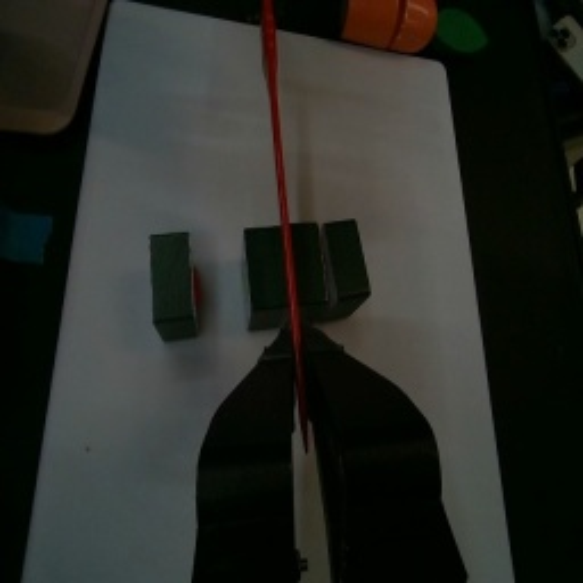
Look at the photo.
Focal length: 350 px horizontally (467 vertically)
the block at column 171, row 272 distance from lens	167 mm
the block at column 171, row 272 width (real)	18 mm
